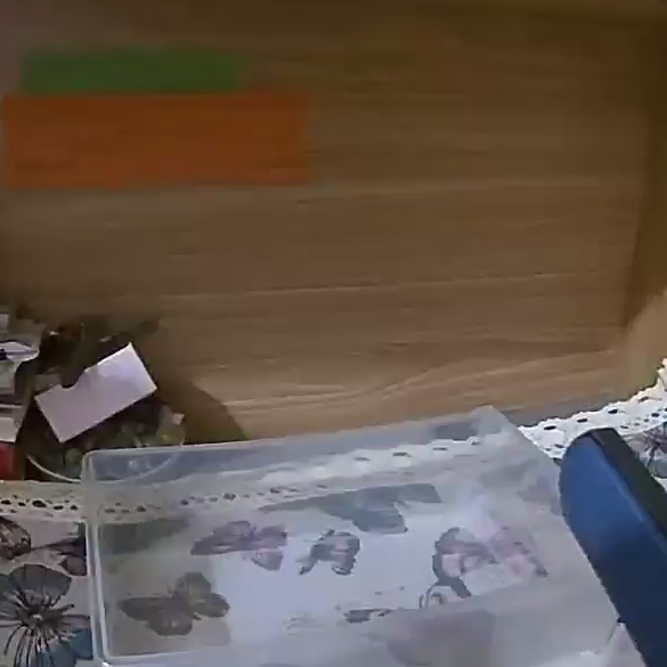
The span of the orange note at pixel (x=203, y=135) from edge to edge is 0.063 m.
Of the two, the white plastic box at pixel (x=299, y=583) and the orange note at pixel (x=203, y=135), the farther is the orange note.
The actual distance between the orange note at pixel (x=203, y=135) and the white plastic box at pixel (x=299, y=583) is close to 0.295 m.
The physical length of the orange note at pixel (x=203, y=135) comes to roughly 0.210 m.
